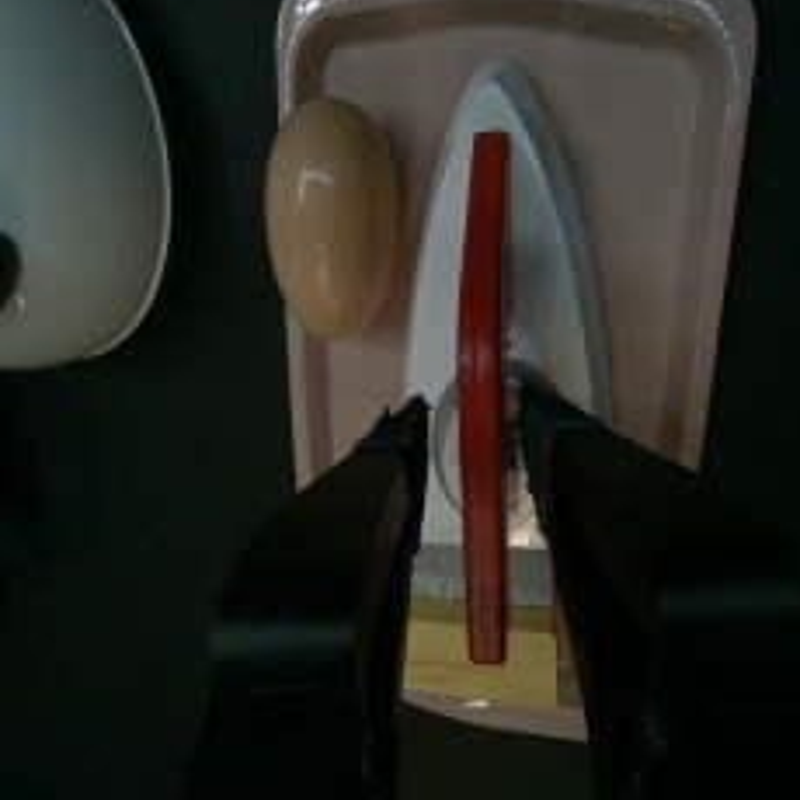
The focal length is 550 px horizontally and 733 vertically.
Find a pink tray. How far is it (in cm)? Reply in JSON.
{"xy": [662, 120], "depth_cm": 17.3}
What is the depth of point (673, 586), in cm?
7.1
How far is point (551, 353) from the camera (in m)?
0.17
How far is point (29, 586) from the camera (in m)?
0.29
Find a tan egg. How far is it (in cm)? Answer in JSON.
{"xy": [332, 217], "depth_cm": 16.4}
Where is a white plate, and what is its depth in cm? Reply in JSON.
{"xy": [71, 154], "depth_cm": 17.2}
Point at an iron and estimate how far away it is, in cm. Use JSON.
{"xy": [488, 328], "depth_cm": 12.3}
